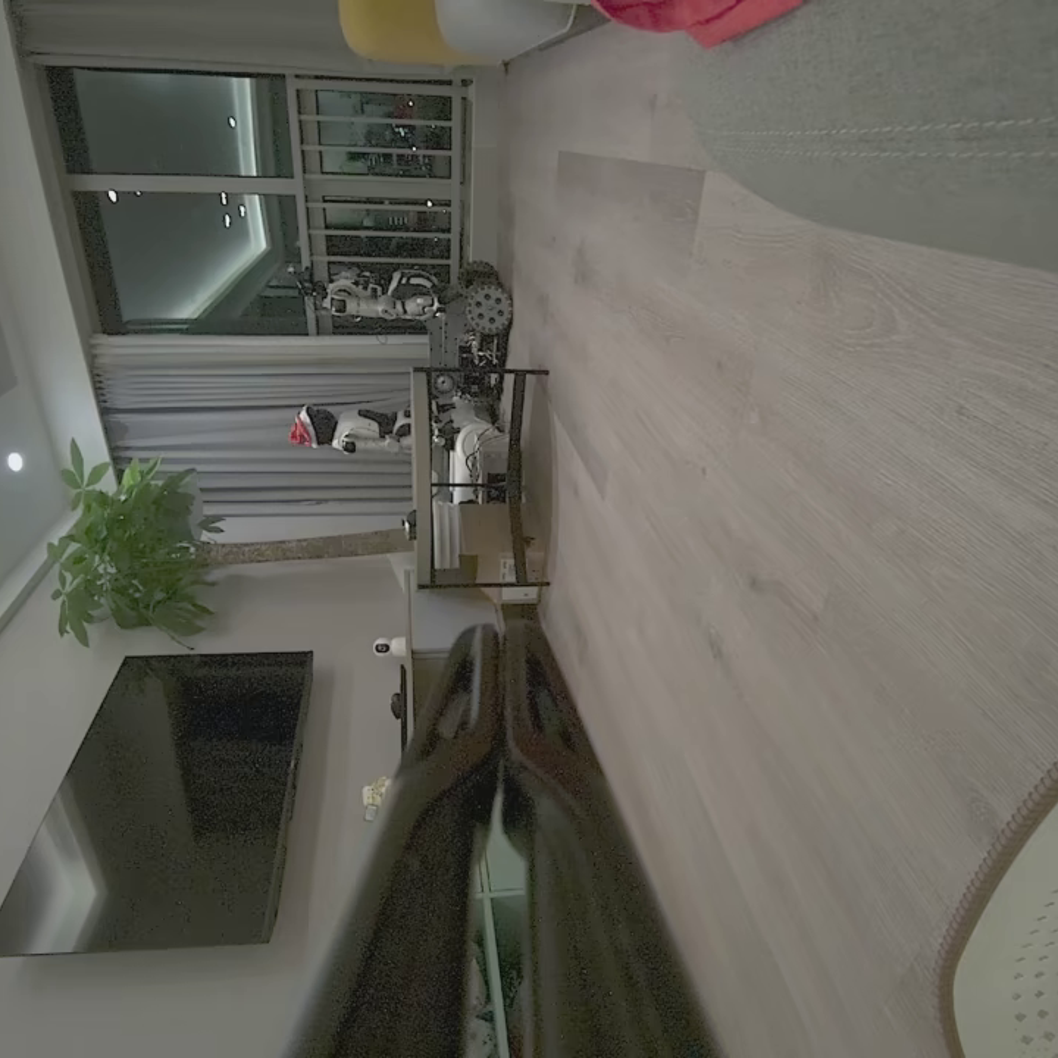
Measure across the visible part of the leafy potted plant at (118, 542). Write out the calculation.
Actual size ≈ 79.7 cm
Endpoints: (53, 541), (205, 544)
Size in the image = √((205 − 53)² + (544 − 541)²) = 152 px
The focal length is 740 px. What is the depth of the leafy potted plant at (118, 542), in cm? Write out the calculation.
Depth = focal length × actual size / size in the image = 740 × 79.7 / 152 = 388.0 cm
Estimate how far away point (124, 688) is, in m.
3.024
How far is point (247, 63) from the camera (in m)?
3.388
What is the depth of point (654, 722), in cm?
155.4
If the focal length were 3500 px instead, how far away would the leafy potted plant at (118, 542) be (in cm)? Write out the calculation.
Depth = focal length × actual size / size in the image = 3500 × 79.7 / 152 = 1835.2 cm
